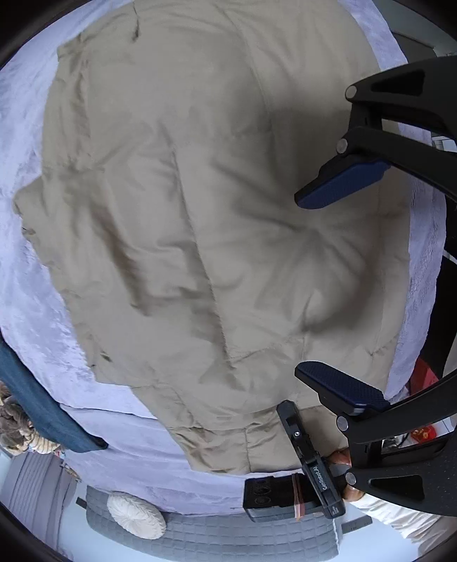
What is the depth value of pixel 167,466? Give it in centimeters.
around 40.1 cm
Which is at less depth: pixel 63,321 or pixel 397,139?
pixel 397,139
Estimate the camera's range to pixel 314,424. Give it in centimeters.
around 19.9 cm
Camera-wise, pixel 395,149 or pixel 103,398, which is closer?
pixel 395,149
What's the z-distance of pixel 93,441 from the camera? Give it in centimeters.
around 36.5 cm
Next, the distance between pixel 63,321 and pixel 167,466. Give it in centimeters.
around 46.6 cm
